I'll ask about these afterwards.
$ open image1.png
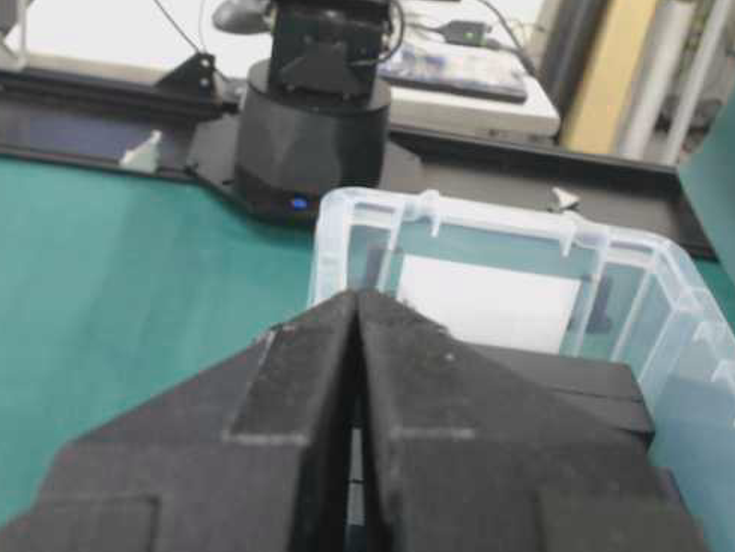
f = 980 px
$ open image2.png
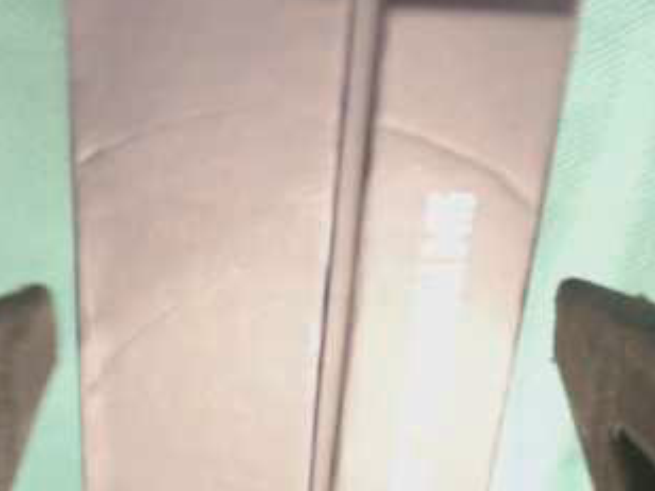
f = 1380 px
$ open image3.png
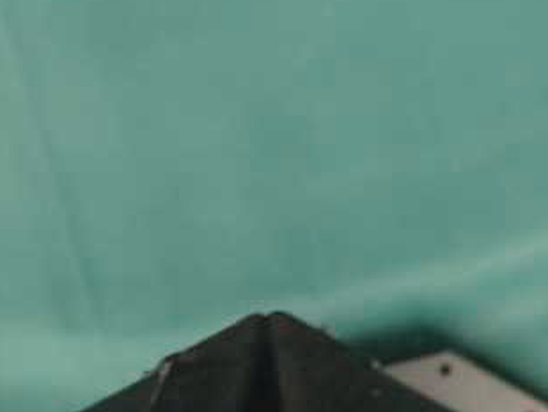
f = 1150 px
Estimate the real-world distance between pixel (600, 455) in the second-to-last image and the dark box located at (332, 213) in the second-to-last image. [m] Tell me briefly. I'd say 0.041 m.
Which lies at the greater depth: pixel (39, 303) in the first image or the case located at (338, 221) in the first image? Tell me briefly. Pixel (39, 303) in the first image is more distant.
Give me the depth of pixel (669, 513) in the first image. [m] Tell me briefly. I'd say 0.082 m.
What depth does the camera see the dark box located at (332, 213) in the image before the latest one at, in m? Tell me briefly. Roughly 0.161 m from the viewpoint.
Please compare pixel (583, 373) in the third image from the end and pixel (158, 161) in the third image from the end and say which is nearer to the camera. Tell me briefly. Pretty sure it's pixel (583, 373) in the third image from the end.
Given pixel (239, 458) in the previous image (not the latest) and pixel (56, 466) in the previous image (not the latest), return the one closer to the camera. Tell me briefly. Pixel (239, 458) in the previous image (not the latest).
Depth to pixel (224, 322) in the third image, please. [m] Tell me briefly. 0.469 m or so.
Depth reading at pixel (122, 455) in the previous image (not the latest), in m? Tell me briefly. Maybe 0.182 m.
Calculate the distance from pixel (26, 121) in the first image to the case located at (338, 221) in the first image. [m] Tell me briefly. About 0.453 m.
